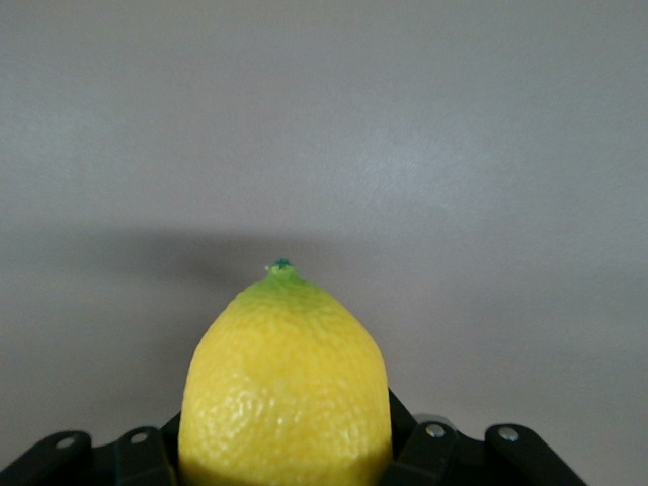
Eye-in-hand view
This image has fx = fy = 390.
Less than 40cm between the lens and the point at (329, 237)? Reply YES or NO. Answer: YES
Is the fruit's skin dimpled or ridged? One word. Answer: Dimpled
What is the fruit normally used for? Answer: Flavouring food and drinks
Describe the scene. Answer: A yellow lemon with a greenish tip stands upright at the bottom of the view, between black gripper parts. Behind it is a plain grey surface with a soft shadow.
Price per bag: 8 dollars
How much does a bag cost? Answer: 8 dollars
